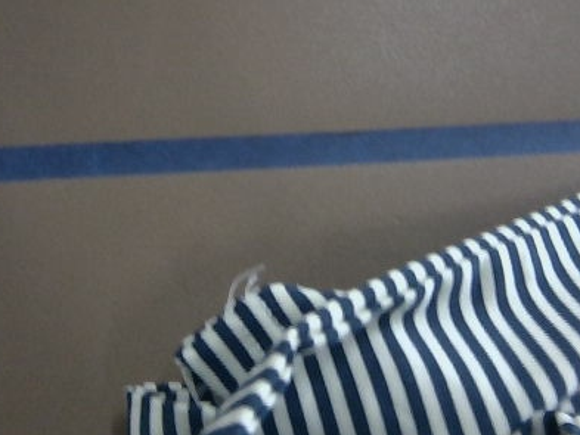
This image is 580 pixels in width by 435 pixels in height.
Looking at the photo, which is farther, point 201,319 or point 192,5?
point 192,5

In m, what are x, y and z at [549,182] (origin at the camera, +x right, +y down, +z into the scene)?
(0.074, -0.010, 0.199)

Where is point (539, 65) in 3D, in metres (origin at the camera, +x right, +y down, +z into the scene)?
(0.075, -0.046, 0.208)

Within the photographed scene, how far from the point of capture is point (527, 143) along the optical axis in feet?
0.661

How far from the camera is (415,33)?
0.676ft

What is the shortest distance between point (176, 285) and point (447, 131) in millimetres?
89

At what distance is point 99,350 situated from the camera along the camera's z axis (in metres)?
0.176

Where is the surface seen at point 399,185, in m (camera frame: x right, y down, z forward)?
(0.031, -0.009, 0.195)

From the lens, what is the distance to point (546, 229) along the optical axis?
0.619ft

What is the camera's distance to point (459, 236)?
7.59 inches

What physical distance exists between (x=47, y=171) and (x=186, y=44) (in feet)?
0.177

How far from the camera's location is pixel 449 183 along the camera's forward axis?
19.6cm

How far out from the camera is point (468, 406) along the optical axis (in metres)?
0.165

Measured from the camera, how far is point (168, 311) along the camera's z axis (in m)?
0.180

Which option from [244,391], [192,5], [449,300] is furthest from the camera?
[192,5]

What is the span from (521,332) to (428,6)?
10.0cm

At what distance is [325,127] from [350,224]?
29 mm

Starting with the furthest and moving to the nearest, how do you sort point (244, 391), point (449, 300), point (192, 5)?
point (192, 5)
point (449, 300)
point (244, 391)

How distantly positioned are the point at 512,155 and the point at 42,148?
13.4cm

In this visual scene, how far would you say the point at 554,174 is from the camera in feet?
0.656

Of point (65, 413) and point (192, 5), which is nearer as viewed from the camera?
point (65, 413)

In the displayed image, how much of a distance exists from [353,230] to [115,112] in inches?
2.93
